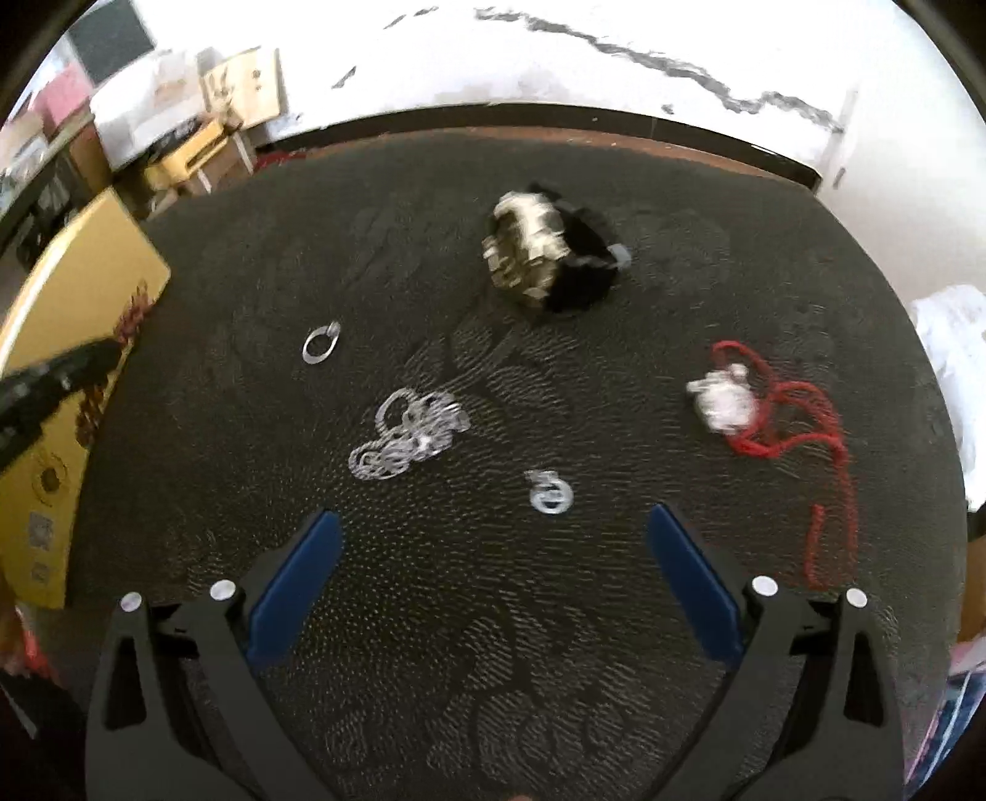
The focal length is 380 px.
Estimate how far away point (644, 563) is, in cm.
12.3
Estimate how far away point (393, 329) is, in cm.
17.6
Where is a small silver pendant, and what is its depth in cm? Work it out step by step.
Pixel: (553, 496)
Endpoints: (547, 471), (554, 514)
Size in pixels = √((554 - 547)² + (514 - 471)²) = 44 px
Physical size ≈ 1.7 cm
Depth = focal length · physical size / size in pixels = 380 · 1.7 / 44 = 14.7 cm
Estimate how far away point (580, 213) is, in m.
0.165
